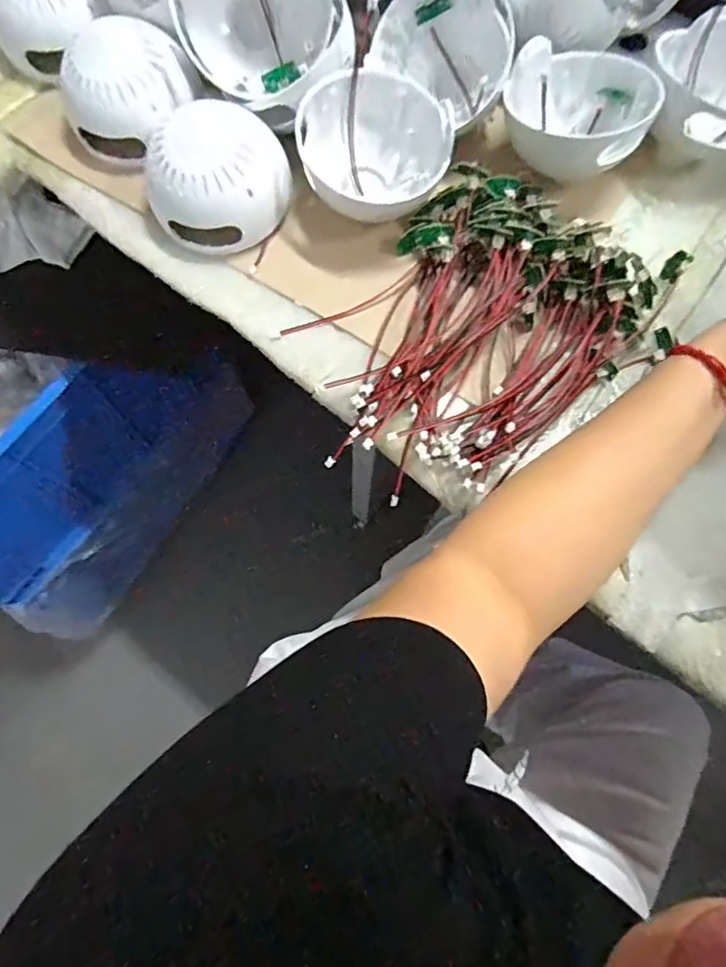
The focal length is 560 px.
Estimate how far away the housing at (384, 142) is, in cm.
44.9
